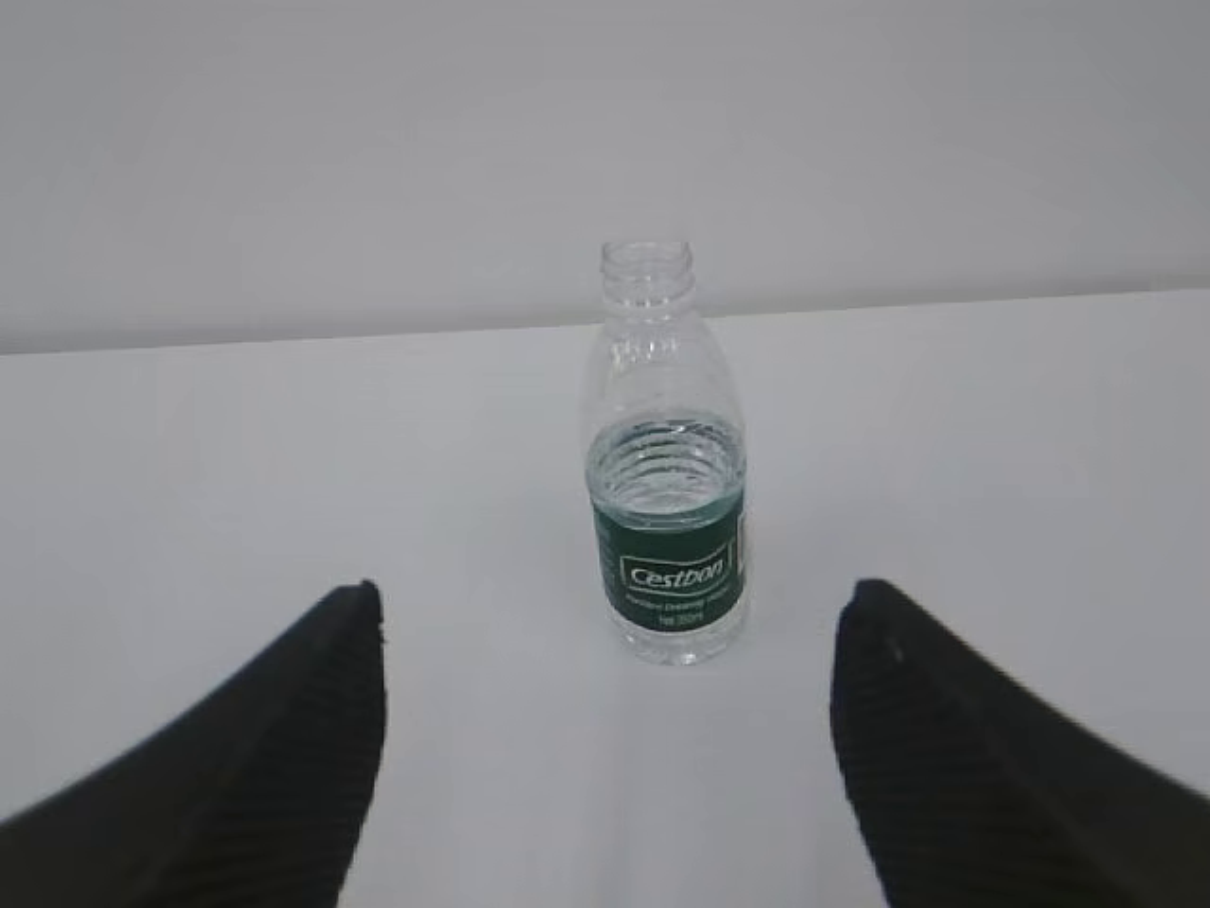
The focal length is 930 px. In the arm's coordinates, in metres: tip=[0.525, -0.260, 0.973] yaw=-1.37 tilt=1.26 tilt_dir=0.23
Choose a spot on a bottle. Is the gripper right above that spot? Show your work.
Bottle: pixel (666, 483)
Going straight down, the gripper lands: below the image
Gap right in the image ≈ 0.016 m
Gap up in the image ≈ 0.155 m
Image right, in the arm's axes = (cos(yaw), sin(yaw)) = (cos(-1.37), sin(-1.37)) = (0.199, -0.980)
Image up, in the arm's axes = (-sin(yaw), cos(yaw)) = (0.980, 0.199)
Move = gap right · image right + gap up · image up = 0.016 · (0.199, -0.980) + 0.155 · (0.980, 0.199) = (0.155, 0.015) m
Goal = tip + move = (0.525, -0.260) + (0.155, 0.015) = (0.680, -0.245) m
Distance to move = √(0.155² + 0.015²) = 0.156 m
Lined up (within 0.02 m)? 0.156 ≥ 0.02, so no
